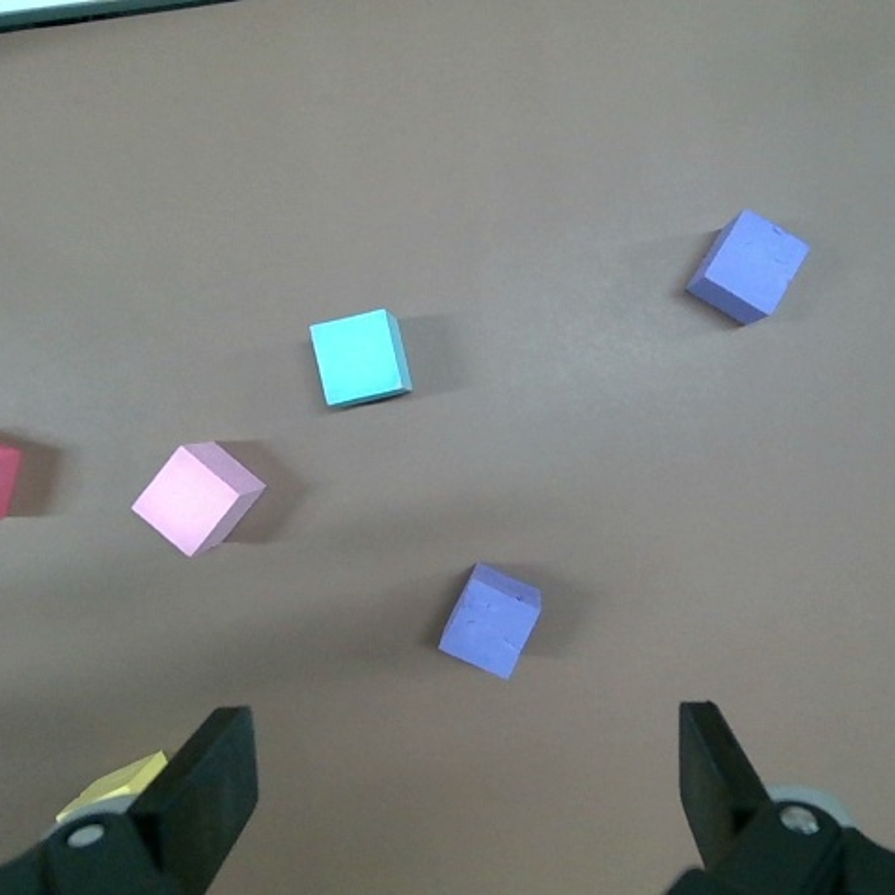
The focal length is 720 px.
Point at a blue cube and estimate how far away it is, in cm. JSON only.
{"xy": [498, 610], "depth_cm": 55.3}
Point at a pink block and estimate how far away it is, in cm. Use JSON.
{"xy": [200, 495], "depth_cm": 54.6}
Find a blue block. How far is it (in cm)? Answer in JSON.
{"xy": [746, 271], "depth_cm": 53.9}
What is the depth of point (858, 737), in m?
0.618
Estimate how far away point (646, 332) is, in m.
0.600
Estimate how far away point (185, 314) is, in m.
0.599
